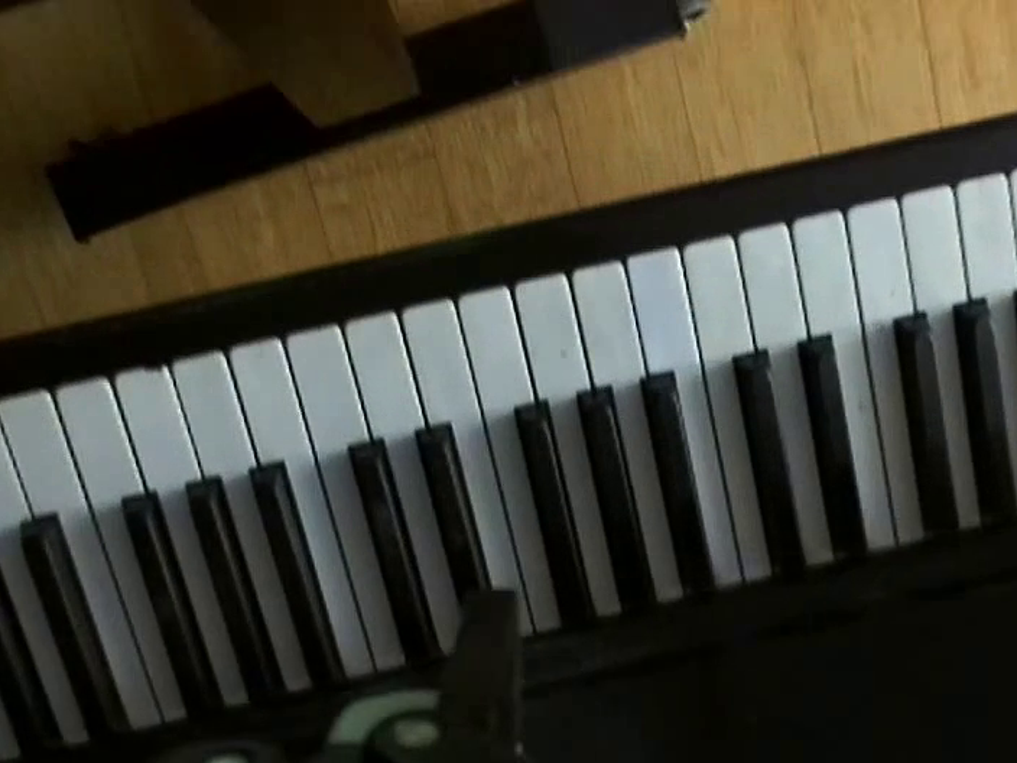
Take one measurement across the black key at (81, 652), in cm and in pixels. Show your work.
Physical size ≈ 9.6 cm
Edge pixels: (35, 520), (110, 734)
Size in the image = sqrt((110 - 35)^2 + (734 - 520)^2) = 227 px
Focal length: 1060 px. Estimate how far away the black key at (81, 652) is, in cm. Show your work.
Distance from the camera = focal length * physical size / size in the image = 1060 * 9.6 / 227 = 44.8 cm
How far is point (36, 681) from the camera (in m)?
0.45
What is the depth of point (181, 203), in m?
1.06
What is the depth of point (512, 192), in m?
1.16
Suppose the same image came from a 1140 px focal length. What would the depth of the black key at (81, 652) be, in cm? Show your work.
Distance from the camera = focal length * physical size / size in the image = 1140 * 9.6 / 227 = 48.2 cm
